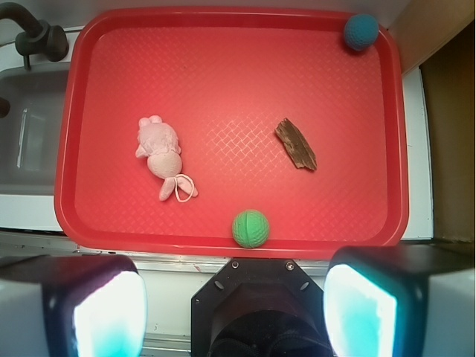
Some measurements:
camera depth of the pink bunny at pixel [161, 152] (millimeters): 297
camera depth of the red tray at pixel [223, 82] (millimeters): 328
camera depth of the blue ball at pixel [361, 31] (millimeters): 298
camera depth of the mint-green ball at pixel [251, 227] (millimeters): 277
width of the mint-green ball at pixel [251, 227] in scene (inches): 1.7
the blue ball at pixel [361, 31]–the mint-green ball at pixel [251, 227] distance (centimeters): 28.7
